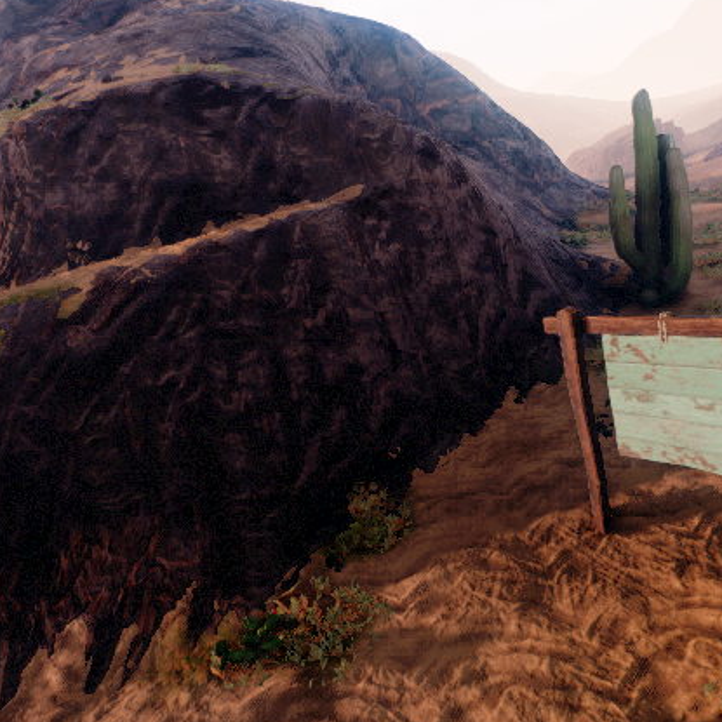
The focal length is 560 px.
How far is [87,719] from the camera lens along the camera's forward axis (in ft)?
15.1

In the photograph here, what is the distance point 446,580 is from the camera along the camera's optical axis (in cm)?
519

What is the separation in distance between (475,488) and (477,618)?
6.82 ft

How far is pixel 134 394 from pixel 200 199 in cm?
472

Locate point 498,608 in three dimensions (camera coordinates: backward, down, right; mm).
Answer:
(-4676, 2188, 1213)

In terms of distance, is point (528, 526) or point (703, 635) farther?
point (528, 526)

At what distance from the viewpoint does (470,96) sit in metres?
29.3

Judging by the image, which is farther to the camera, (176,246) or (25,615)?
(176,246)

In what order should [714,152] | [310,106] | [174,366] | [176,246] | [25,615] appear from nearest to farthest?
[25,615], [174,366], [176,246], [310,106], [714,152]

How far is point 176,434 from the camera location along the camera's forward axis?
6.43 meters

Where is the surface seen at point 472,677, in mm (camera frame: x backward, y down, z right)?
(-4087, 2479, 870)

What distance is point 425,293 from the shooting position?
9.45 m

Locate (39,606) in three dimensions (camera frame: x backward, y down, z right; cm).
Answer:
(-545, 249, -324)

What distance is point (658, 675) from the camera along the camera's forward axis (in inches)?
145

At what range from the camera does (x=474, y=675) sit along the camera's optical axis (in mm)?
4099

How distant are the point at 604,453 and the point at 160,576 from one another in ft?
17.0

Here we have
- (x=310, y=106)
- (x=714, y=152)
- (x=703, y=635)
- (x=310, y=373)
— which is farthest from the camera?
(x=714, y=152)

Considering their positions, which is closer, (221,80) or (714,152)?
(221,80)

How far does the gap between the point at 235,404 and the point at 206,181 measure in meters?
5.24

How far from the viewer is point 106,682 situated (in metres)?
4.91

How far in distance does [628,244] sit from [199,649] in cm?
1073

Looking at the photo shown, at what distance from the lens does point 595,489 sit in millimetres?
5164

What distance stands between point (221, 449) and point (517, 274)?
673 centimetres
